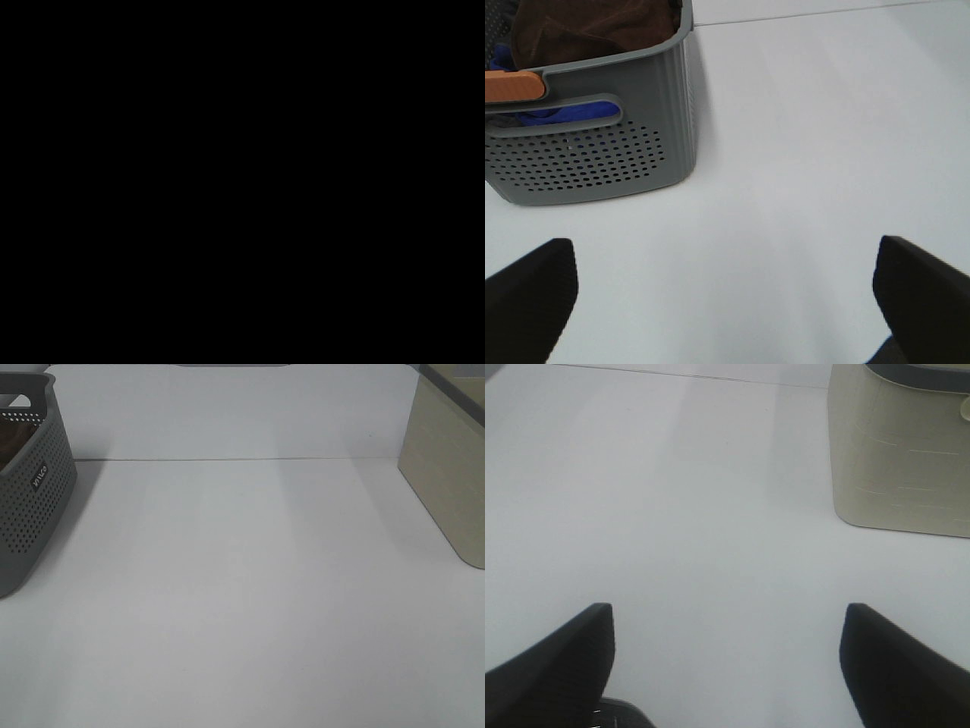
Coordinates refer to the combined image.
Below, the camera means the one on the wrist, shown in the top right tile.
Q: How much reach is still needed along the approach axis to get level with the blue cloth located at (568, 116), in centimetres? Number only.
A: 23.3
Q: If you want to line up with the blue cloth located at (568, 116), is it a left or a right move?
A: left
